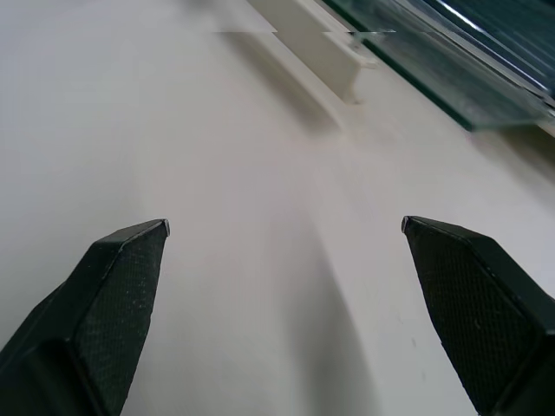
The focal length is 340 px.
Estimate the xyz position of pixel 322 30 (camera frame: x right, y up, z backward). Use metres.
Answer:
(0.028, 0.102, -0.196)

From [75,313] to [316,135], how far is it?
16.2 cm

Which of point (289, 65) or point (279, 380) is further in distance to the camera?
point (289, 65)

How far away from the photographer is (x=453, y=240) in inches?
2.94

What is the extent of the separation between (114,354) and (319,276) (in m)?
0.084

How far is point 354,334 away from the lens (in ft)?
0.395

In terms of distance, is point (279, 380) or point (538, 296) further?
point (279, 380)

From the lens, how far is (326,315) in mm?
123

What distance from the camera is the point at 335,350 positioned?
0.116 meters

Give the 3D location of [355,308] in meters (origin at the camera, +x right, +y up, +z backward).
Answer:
(0.031, -0.037, -0.127)

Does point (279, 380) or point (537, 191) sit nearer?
point (279, 380)

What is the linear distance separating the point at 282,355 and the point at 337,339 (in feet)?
0.071

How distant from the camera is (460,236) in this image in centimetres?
7.3

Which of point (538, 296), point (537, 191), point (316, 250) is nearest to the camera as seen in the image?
point (538, 296)

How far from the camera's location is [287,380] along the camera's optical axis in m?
0.105

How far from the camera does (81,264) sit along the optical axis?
0.221 feet

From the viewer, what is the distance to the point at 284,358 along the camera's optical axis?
0.110 m

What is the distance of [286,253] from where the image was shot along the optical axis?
0.137 metres

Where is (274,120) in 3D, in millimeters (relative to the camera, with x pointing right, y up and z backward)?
(1, 49, -194)

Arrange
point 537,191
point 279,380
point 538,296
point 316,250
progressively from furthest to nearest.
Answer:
point 537,191, point 316,250, point 279,380, point 538,296

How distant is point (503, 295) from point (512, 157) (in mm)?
230

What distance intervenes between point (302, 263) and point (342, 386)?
0.148ft
